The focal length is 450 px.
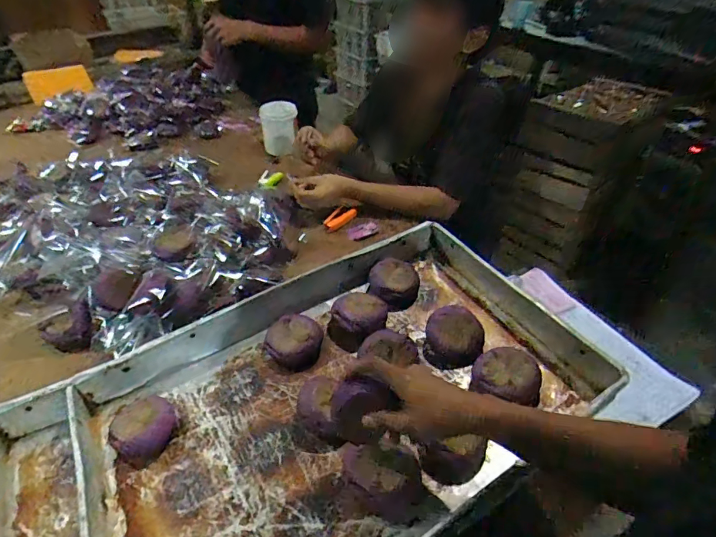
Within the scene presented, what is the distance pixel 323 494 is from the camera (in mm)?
529

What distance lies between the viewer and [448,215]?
1155mm

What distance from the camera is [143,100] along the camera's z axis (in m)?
1.49

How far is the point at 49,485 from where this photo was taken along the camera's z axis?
560mm

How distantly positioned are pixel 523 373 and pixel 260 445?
1.165ft

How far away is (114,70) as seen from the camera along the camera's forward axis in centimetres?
190.5

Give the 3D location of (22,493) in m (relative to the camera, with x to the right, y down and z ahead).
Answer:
(-0.410, 0.276, 0.550)

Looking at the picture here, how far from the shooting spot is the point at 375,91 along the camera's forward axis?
50.87 inches

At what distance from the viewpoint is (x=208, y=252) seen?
2.845 ft

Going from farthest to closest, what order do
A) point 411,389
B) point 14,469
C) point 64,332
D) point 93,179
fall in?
point 93,179 > point 64,332 > point 14,469 > point 411,389

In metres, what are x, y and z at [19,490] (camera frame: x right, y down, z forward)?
(-0.414, 0.273, 0.551)

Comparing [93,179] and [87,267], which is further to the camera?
[93,179]

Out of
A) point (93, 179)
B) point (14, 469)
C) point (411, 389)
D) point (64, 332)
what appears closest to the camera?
point (411, 389)

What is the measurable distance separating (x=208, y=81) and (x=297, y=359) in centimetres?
141.2

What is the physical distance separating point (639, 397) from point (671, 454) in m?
0.33

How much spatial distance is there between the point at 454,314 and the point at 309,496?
1.037 feet

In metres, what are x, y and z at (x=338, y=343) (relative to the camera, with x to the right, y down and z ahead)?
(-0.030, 0.117, 0.697)

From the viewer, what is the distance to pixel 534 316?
69.6cm

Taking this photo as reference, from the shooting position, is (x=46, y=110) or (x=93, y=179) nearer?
(x=93, y=179)

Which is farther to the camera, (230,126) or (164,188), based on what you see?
(230,126)

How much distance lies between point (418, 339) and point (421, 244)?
19.4 cm

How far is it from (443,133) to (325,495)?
118.9 cm

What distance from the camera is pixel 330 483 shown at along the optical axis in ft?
1.76
